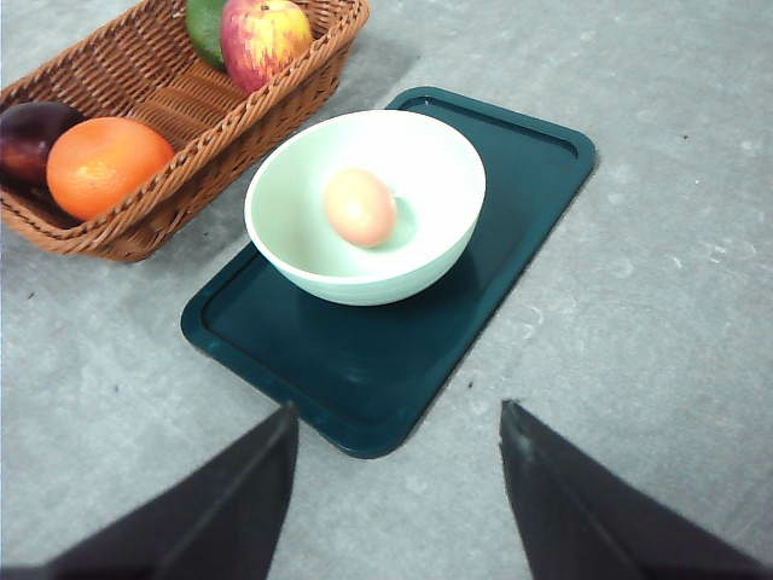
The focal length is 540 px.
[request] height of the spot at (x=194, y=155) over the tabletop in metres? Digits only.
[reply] 0.064
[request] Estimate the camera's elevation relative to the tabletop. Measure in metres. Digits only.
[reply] 0.275
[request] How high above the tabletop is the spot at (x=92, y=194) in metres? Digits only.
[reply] 0.059
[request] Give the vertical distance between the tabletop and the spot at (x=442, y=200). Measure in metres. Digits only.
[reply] 0.027
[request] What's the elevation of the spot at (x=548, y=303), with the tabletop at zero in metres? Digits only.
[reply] 0.000
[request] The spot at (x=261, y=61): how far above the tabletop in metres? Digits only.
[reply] 0.058
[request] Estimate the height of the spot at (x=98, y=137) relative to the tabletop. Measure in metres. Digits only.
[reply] 0.072
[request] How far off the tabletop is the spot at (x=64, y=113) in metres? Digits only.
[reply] 0.062
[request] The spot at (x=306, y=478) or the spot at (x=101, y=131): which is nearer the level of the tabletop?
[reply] spot at (x=306, y=478)
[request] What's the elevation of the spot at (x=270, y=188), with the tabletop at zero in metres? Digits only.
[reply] 0.057
